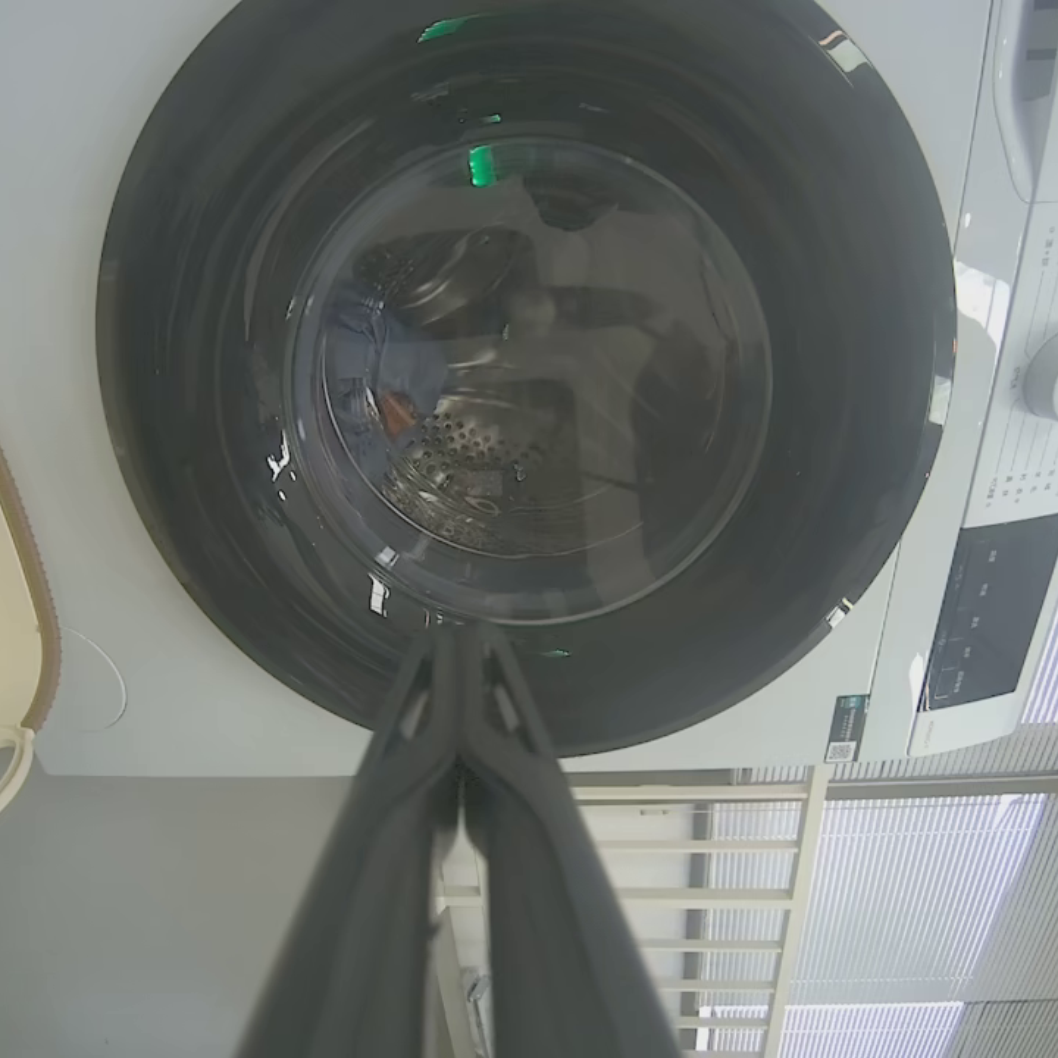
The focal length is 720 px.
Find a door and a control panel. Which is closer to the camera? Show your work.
Door: pixel (861, 294), depth ≈ 33.8 cm
Control panel: pixel (986, 609), depth ≈ 44.4 cm
Compare the depths: 33.8 < 44.4
Answer: door
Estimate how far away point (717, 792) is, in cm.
123.7
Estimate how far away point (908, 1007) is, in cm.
140.1
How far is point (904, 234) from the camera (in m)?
0.318
